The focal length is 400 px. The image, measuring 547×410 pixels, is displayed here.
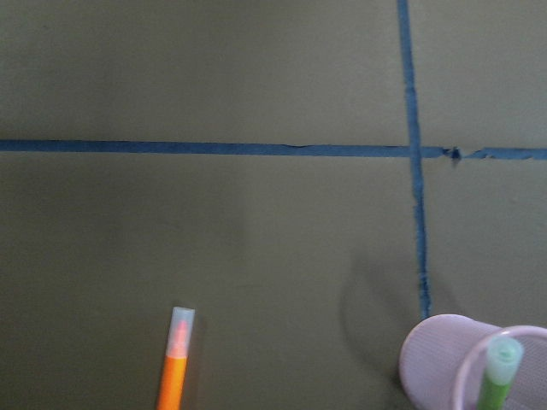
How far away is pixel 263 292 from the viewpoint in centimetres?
31.7

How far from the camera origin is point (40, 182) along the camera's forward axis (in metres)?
0.330

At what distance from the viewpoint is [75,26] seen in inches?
13.97

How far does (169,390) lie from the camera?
0.299 m

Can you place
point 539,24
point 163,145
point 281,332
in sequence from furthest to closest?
point 539,24
point 163,145
point 281,332

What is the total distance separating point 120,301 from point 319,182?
0.612ft

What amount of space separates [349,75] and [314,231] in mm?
142

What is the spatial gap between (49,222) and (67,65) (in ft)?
0.457

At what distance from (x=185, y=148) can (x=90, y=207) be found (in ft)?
0.301

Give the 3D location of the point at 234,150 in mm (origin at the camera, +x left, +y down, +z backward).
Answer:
(33, -48, -337)

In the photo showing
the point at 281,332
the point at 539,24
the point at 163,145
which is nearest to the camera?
the point at 281,332

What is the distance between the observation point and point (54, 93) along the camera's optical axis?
0.344 metres

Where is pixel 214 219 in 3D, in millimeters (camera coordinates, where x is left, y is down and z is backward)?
(49, 10, -327)

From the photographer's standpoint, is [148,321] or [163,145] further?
[163,145]

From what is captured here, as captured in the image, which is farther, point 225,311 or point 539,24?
point 539,24

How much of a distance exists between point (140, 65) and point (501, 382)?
1.158ft

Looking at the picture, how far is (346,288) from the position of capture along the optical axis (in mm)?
318

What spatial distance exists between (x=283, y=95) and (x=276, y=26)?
66 millimetres

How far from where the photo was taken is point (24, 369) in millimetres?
305

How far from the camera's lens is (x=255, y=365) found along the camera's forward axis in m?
0.308

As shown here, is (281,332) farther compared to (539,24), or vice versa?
(539,24)

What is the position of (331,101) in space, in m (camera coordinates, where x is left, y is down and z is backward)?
(-0.050, -0.092, -0.345)

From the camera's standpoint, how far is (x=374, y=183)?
1.093ft
